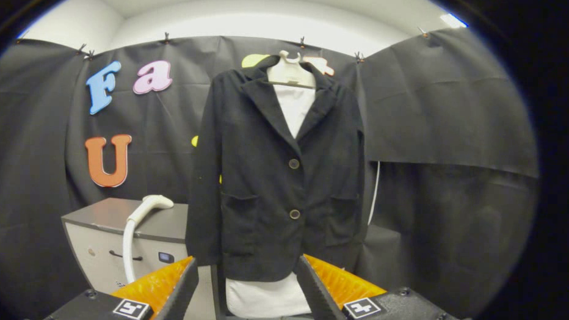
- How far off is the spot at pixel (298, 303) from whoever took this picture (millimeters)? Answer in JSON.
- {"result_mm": 420}
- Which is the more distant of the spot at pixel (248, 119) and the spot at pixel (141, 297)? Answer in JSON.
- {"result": "spot at pixel (248, 119)"}
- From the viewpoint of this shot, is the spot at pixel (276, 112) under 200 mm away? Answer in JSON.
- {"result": false}
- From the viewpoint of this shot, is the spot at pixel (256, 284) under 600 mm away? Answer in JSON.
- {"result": true}
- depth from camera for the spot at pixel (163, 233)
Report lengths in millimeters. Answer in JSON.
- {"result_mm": 384}
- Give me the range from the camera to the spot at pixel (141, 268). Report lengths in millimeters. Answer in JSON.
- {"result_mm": 345}
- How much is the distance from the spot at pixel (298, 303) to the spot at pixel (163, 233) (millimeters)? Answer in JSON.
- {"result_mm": 446}
